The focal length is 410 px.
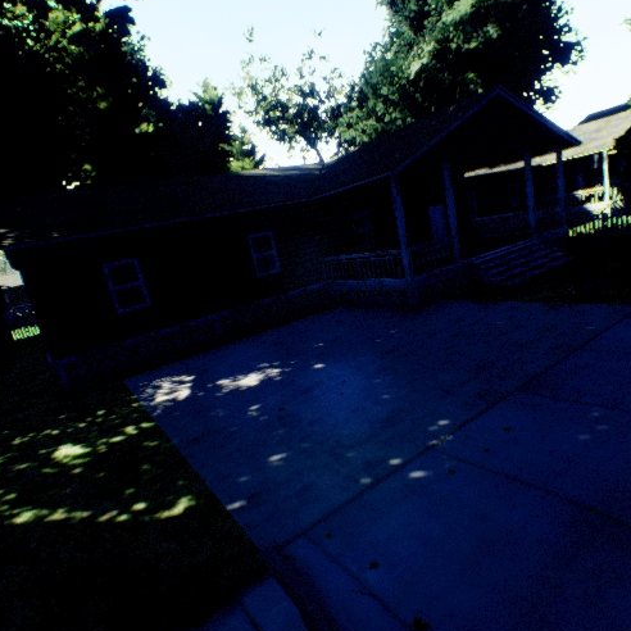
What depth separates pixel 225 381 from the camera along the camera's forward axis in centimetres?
1055

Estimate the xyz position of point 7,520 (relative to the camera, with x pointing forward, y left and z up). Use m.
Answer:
(6.26, 4.66, -3.09)

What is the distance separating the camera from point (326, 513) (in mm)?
4819

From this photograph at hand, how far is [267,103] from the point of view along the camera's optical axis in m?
55.9

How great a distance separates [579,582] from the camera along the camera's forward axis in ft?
10.8

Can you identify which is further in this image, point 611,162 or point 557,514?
point 611,162

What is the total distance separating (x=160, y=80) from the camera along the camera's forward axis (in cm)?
6534

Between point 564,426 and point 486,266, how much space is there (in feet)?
32.9

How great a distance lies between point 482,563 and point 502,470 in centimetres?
146

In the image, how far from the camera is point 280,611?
3590mm

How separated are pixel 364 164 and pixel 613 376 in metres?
11.1

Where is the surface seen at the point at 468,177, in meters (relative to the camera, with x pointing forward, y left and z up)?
(24.80, -9.30, 8.35)

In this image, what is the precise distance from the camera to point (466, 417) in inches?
247

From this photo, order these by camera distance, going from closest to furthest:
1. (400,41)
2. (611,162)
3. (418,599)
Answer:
(418,599)
(400,41)
(611,162)

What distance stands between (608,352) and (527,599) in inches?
226

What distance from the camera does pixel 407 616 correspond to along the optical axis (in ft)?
10.9

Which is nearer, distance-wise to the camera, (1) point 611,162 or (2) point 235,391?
(2) point 235,391

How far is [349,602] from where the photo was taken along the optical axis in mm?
3568

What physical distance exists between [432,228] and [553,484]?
1791 cm

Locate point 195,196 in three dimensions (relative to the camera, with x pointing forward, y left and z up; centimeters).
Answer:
(1540, 445, 440)

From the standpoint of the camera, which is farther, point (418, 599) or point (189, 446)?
point (189, 446)

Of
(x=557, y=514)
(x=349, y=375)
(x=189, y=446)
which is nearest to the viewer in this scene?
(x=557, y=514)

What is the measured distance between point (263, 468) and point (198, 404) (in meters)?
3.75
